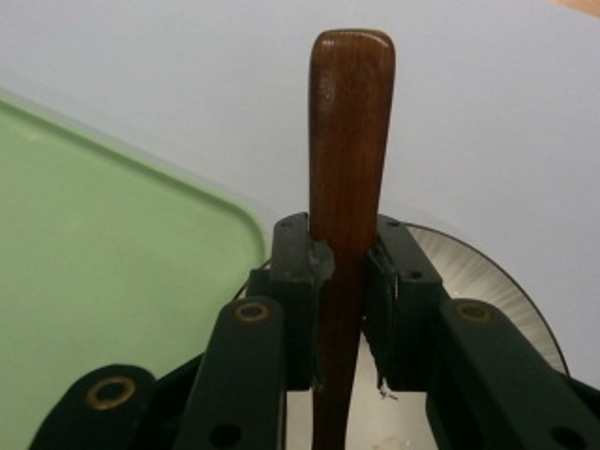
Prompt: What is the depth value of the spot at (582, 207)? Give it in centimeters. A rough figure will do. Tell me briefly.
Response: Maybe 26cm.

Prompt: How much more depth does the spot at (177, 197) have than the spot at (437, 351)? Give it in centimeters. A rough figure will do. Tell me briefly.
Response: About 18cm.

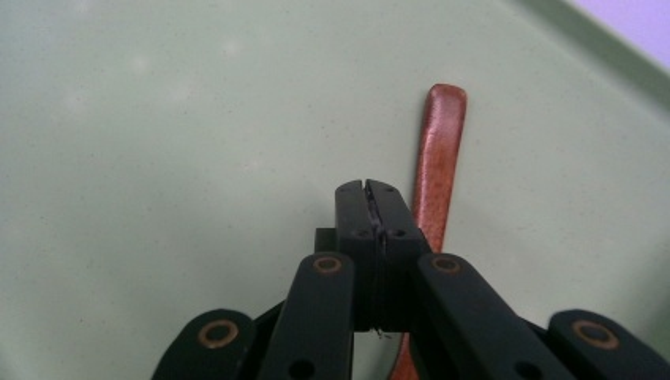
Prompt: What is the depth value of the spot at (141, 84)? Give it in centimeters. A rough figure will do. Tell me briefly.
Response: Maybe 15cm.

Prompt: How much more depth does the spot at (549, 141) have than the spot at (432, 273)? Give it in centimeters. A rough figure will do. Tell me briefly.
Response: About 7cm.

